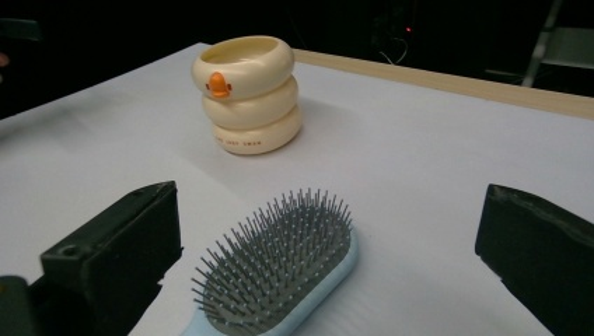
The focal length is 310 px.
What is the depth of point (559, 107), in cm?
34.8
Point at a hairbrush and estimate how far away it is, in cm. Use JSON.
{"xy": [283, 261], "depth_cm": 19.0}
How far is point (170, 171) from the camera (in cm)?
32.7
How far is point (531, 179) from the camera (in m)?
0.244
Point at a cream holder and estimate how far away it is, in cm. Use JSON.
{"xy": [244, 66], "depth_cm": 26.9}
